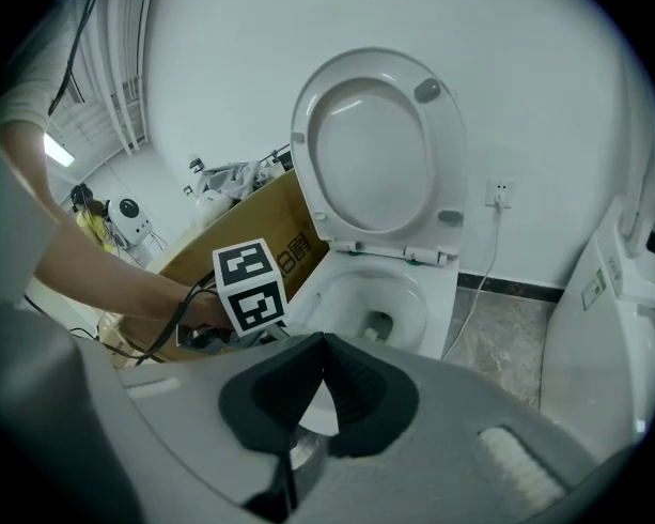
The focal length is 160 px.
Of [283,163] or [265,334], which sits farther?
[283,163]

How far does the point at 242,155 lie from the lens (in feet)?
2.513

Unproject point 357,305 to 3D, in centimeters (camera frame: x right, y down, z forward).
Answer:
(9.2, 13.3, 48.6)

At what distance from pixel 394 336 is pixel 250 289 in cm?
39.9

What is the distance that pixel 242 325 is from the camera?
15.5cm

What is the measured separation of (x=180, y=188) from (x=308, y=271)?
9.928 ft

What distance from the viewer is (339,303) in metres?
0.473

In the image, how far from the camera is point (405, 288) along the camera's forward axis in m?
0.372

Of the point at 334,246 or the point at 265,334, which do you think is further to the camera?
the point at 334,246

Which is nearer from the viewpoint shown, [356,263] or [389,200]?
[389,200]

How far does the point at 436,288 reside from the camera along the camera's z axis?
0.940 feet

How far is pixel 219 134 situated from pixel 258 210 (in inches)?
34.22

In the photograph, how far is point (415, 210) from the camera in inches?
10.58

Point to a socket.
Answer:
[499, 191]

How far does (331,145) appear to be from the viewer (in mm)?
284

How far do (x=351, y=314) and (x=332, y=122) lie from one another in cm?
49.2

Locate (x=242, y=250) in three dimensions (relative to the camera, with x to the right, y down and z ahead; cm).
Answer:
(-9.8, -1.2, 17.2)

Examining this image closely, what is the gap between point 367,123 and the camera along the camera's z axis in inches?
8.73
